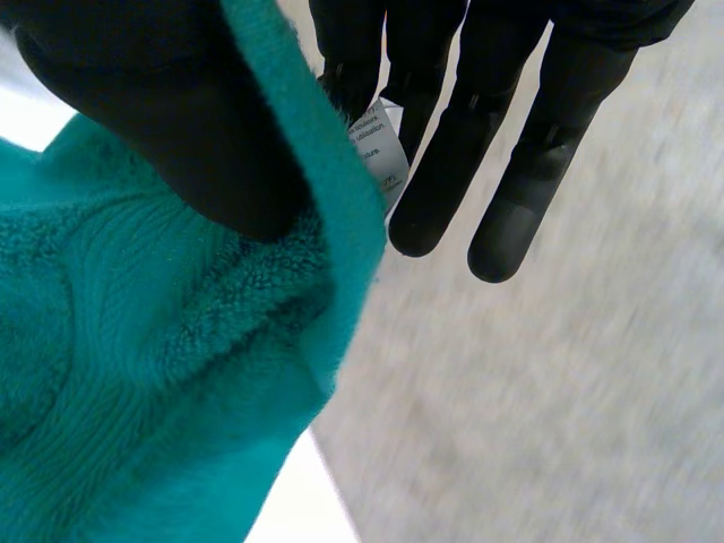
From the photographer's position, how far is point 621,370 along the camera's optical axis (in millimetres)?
521

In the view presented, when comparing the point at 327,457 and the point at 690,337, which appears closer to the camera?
the point at 690,337

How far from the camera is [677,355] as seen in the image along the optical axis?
50.5cm

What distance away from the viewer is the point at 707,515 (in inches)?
18.84

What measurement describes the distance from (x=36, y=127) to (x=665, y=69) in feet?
2.384

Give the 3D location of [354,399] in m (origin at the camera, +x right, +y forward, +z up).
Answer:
(-0.005, 0.621, -0.184)

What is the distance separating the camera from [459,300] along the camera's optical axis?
1.943ft

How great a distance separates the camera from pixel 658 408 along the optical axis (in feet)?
1.655

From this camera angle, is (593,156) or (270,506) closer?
(270,506)

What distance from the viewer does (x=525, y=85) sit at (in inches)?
23.62

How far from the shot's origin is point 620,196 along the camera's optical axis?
54.5cm

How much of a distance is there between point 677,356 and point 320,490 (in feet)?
1.513

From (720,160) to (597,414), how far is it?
33.1 cm

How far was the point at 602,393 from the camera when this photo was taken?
1.722 feet

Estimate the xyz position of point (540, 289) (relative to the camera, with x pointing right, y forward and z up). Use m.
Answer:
(0.230, 0.562, -0.027)

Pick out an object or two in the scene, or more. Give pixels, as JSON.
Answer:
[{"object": "white label", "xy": [379, 153]}]

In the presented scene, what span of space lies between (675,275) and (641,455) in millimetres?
211
